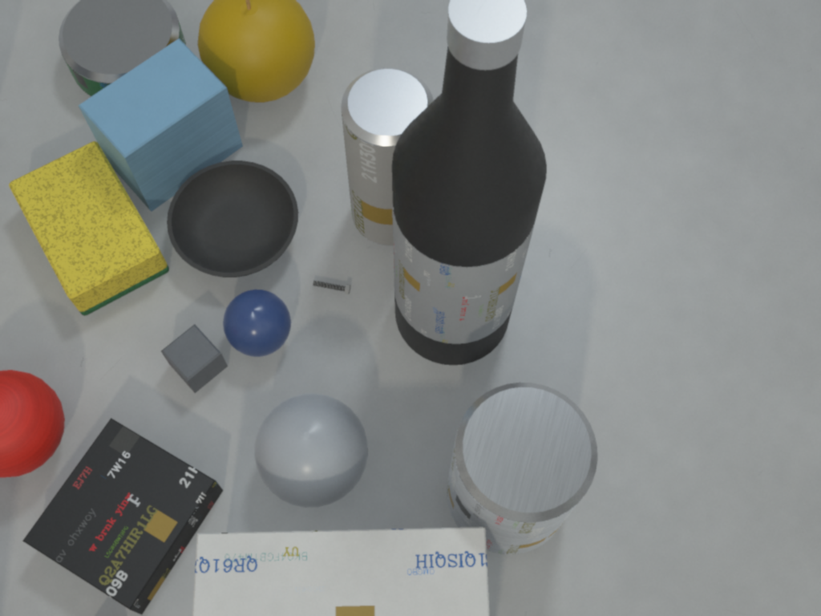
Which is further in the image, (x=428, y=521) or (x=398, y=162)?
(x=428, y=521)

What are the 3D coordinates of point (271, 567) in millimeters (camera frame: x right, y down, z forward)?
(-72, 134, 515)

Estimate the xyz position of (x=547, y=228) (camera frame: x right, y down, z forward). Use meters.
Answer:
(0.094, -0.054, 0.684)

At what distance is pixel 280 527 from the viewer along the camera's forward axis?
605 mm

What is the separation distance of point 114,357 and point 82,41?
0.228m

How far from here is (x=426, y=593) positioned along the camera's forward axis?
511 millimetres

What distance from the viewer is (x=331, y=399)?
58.5cm

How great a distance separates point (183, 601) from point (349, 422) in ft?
0.481

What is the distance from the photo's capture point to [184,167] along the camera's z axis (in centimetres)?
67.5

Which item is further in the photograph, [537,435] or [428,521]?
[428,521]

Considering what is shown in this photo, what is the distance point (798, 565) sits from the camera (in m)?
0.598

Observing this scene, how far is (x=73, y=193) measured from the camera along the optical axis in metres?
0.656

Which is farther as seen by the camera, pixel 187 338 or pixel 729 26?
pixel 729 26

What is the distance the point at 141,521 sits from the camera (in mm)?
577

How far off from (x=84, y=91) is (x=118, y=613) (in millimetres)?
367

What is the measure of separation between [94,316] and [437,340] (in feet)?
0.756

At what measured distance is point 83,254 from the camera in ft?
2.097
